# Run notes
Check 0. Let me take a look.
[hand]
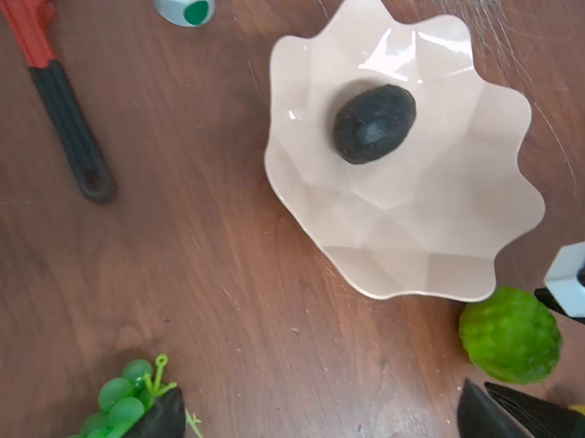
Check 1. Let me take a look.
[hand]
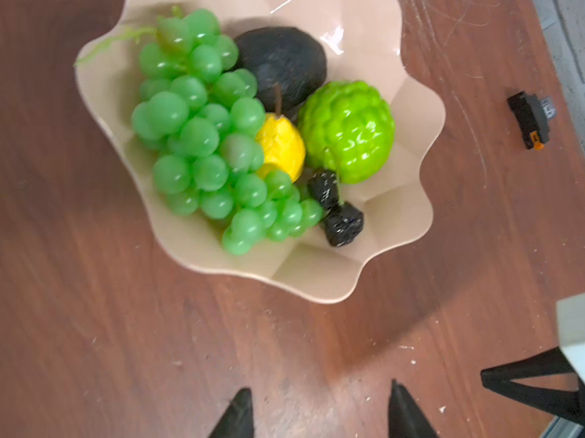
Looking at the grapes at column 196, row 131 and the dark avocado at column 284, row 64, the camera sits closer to the grapes.
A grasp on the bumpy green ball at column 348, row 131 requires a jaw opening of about 6.7cm.
